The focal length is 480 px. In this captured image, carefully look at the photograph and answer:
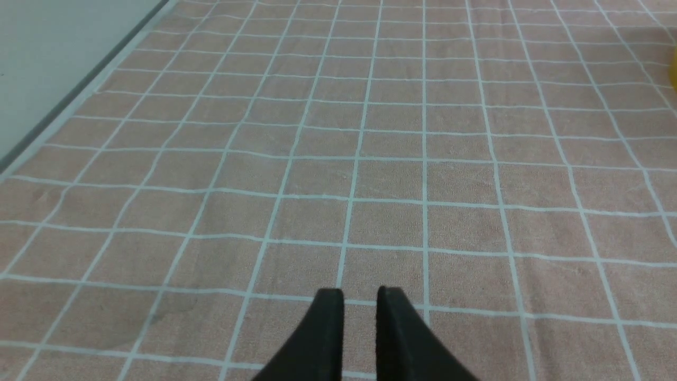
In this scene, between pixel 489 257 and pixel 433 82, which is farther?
pixel 433 82

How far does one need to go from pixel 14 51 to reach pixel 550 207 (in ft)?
1.393

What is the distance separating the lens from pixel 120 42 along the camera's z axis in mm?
499

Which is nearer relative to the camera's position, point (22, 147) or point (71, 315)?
point (71, 315)

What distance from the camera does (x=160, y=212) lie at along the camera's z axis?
12.24 inches

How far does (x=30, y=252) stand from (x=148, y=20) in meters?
0.348

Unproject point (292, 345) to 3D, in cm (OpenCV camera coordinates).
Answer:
(-0.9, 2.7, 8.7)

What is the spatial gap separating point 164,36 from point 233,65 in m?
0.109

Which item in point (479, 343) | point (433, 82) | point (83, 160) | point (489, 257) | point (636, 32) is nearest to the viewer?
point (479, 343)

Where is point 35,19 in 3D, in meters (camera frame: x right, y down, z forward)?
(-0.258, -0.149, 0.403)

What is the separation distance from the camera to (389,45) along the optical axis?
479 mm

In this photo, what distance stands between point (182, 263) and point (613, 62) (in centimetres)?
41.5

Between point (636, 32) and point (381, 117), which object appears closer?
point (381, 117)

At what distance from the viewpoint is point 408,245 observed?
11.18 inches

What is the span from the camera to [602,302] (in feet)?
0.826

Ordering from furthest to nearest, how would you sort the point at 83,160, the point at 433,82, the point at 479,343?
the point at 433,82 → the point at 83,160 → the point at 479,343

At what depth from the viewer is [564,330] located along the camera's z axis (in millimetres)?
240

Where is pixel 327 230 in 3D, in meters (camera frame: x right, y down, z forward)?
(-0.009, 0.021, 0.294)

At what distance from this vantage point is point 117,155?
0.358 meters

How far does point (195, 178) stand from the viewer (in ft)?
1.103

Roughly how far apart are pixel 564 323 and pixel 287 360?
0.673 ft

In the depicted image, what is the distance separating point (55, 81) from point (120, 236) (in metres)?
0.209

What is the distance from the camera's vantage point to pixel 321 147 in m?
0.358
